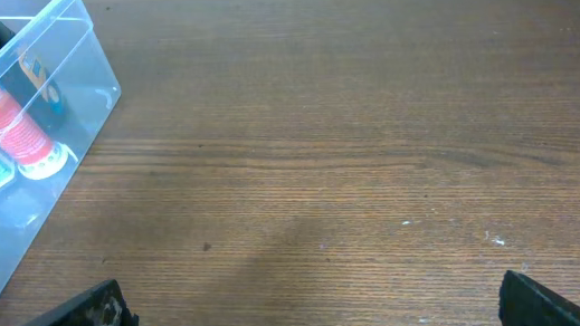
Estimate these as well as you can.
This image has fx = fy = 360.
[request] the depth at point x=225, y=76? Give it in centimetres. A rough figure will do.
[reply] around 34 centimetres
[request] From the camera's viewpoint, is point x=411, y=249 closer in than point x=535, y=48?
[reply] yes
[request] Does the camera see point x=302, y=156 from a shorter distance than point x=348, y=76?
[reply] yes
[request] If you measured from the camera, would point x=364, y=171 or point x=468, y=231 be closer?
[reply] point x=468, y=231
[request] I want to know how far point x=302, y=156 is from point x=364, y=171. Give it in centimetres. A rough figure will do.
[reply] around 5 centimetres
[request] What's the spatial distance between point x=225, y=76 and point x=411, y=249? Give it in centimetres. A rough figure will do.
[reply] around 23 centimetres
